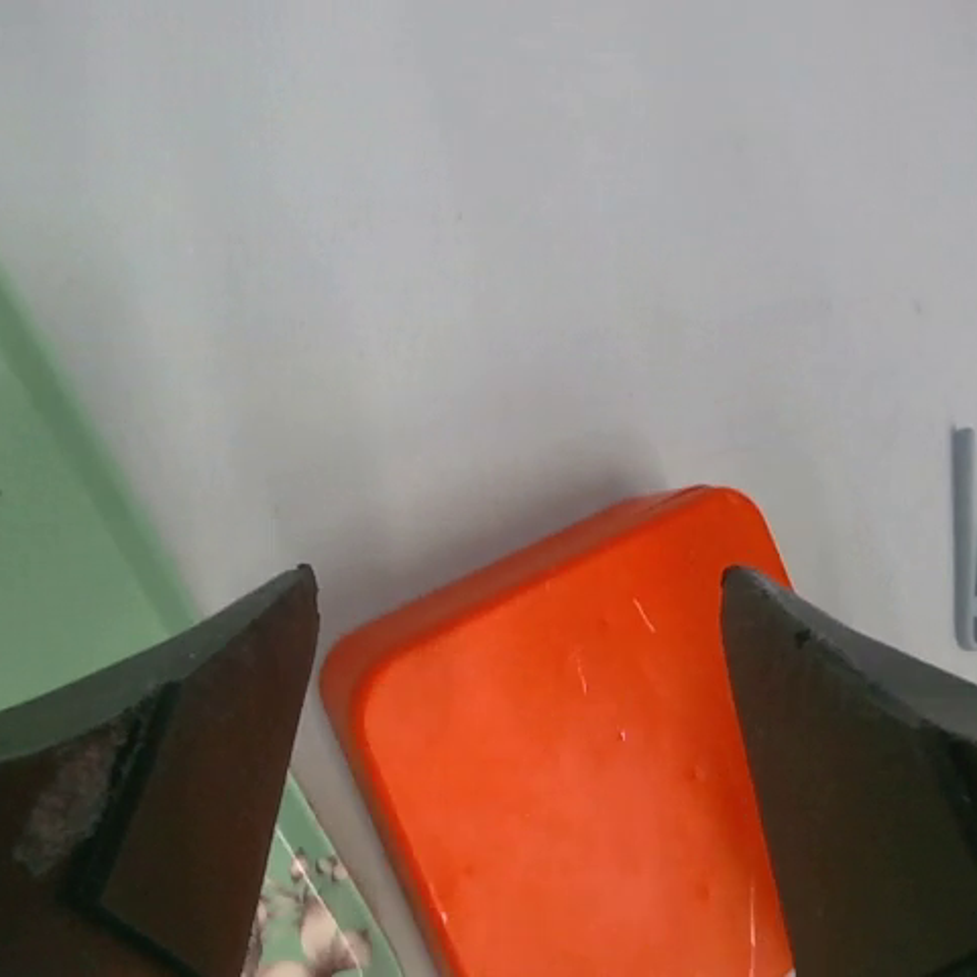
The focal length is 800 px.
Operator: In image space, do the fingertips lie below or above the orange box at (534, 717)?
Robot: above
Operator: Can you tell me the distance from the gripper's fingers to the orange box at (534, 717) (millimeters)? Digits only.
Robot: 136
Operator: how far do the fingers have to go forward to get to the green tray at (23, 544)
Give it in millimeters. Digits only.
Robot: 72
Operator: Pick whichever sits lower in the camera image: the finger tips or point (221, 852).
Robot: point (221, 852)
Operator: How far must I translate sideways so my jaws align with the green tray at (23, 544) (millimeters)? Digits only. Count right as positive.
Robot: -164
